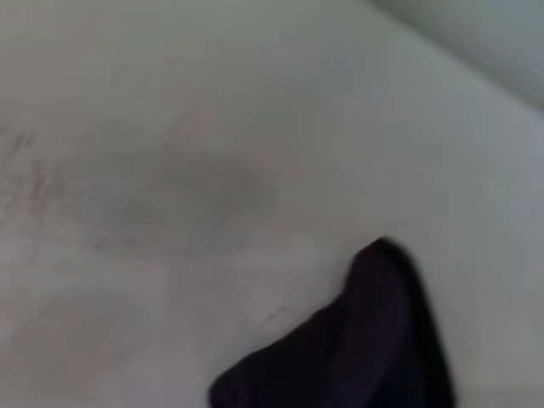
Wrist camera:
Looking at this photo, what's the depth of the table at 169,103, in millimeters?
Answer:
329 millimeters.
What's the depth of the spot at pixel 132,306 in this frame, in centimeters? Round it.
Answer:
28 centimeters.
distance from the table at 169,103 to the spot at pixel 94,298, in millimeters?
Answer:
130 millimeters.
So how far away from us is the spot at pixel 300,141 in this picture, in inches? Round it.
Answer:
14 inches.
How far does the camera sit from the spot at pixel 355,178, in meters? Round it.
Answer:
0.35 meters.
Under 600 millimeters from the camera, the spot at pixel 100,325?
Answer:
Yes.
